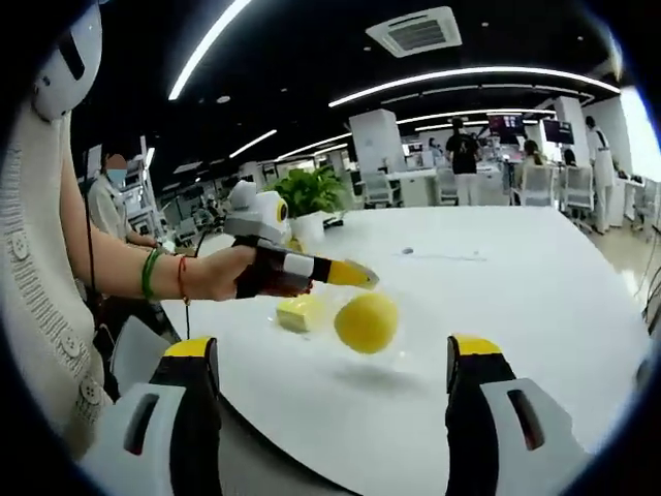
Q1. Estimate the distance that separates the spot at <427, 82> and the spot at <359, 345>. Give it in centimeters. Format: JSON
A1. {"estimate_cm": 531.1}

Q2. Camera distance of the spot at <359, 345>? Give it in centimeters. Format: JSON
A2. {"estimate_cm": 24.1}

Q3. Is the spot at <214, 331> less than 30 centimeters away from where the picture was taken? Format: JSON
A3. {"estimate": false}

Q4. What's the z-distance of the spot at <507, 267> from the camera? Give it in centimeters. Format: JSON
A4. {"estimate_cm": 40.7}

